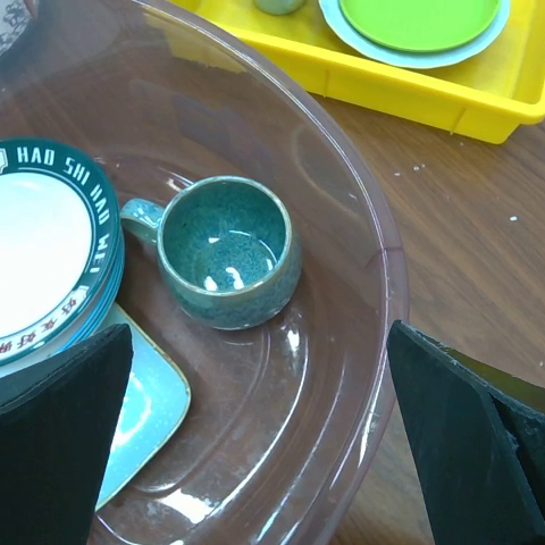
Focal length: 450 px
Q1. By how much, and which way, is the yellow tray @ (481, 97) off to the side of the gripper (millimetres)? Answer in a sentence.
A1. For the fingers to line up with the yellow tray, the hand should shift 179 mm right.

Q2. By how much, and which way, is the lime-green plate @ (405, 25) off to the side of the gripper (millimetres)? Answer in a sentence.
A2. For the fingers to line up with the lime-green plate, the hand should shift 136 mm right.

Q3. The lime-green plate — depth (millimetres)? Tell me briefly.
A3. The depth of the lime-green plate is 415 mm.

Q4. Tool tip moves 170 mm along its heading. Still short of the yellow tray afterwards?
A4. Yes.

